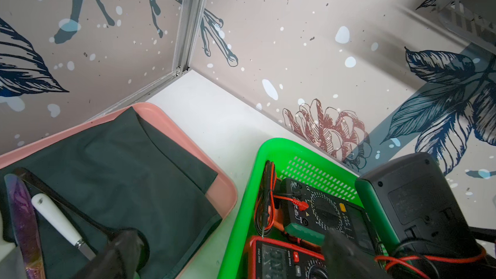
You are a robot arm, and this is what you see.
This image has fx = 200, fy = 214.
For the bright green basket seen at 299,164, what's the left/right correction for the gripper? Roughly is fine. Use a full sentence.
To be in line with the bright green basket, the fingertips should slide 0.13 metres to the right.
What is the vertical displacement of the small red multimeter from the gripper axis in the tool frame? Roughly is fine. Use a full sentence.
To bring the jaws onto the small red multimeter vertically in the wrist view, the gripper should travel 0.18 metres down.
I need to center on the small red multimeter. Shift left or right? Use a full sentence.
To reach the small red multimeter, the hand has to go right.
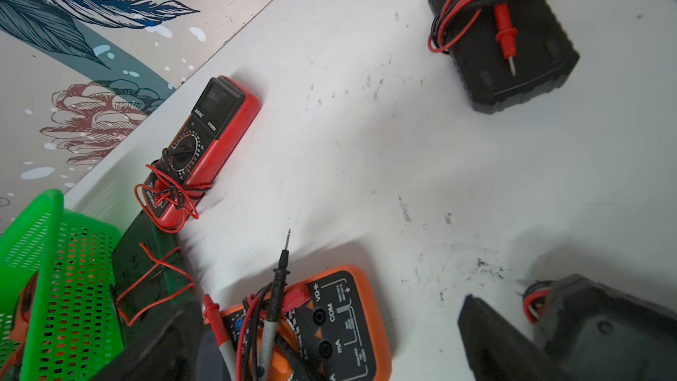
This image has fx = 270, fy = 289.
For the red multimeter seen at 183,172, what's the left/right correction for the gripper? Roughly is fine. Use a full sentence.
To be in line with the red multimeter seen at 183,172, the fingertips should slide 0.18 metres to the left.
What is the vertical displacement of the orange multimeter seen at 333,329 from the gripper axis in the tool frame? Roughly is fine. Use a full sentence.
To bring the jaws onto the orange multimeter seen at 333,329 vertically in the wrist view, the gripper should travel 0.10 metres down.
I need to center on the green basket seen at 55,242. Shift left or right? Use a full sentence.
To reach the green basket, the hand has to go left.
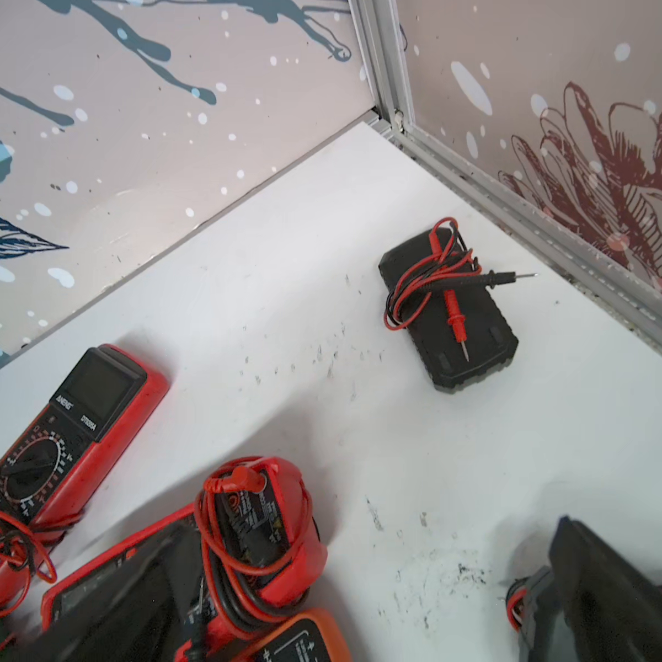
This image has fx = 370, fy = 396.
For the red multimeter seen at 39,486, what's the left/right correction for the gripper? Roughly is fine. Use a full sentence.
To be in line with the red multimeter seen at 39,486, the fingertips should slide 0.26 metres to the left.
